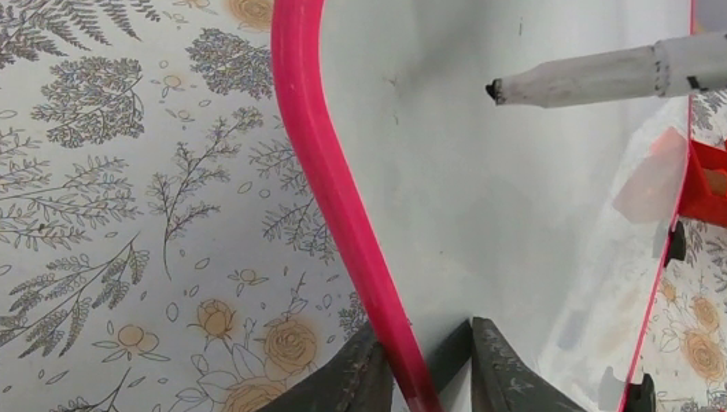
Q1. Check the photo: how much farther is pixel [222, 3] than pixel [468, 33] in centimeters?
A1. 29.9

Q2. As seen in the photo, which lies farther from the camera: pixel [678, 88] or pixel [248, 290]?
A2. pixel [248, 290]

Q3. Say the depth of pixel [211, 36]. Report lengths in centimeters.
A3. 41.0

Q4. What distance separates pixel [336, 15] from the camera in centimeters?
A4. 9.6

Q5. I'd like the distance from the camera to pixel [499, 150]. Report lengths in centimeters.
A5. 15.0

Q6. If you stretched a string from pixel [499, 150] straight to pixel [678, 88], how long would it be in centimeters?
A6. 5.6

